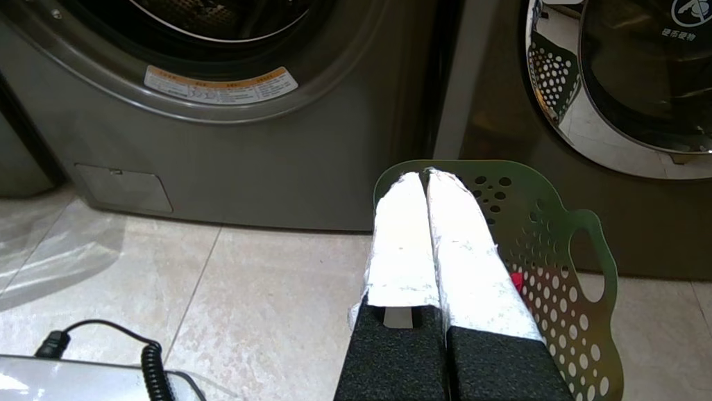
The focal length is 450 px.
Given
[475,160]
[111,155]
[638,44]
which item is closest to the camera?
[638,44]

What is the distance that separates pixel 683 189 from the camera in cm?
68.0

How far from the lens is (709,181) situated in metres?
0.660

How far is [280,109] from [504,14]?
35.3 cm

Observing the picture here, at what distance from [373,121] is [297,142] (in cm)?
13.3

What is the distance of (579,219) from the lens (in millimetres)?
555

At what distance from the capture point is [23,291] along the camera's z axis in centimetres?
83.8

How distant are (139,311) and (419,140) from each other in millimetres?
577

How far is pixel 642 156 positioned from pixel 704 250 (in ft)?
1.031

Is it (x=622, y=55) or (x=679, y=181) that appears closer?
(x=622, y=55)

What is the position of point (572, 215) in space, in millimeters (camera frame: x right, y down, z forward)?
(286, 20, 571)

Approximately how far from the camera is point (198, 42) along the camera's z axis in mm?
737

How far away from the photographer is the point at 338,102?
686 mm

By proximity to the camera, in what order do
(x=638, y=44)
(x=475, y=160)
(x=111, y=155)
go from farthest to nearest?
(x=111, y=155) > (x=475, y=160) > (x=638, y=44)

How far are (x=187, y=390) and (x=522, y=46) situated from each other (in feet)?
1.864

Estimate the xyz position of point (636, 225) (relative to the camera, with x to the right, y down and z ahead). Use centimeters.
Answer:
(49.4, 4.4, 75.4)

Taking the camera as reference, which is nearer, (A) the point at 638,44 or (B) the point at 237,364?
(A) the point at 638,44

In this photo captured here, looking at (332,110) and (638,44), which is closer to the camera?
(638,44)

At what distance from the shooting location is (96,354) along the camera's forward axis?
76.9 centimetres

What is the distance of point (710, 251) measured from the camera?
0.782m

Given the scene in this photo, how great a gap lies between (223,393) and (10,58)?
594 mm

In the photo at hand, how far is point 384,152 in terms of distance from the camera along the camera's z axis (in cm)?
75.9

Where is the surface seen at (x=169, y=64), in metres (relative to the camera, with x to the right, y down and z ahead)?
(-0.283, -0.208, 0.708)
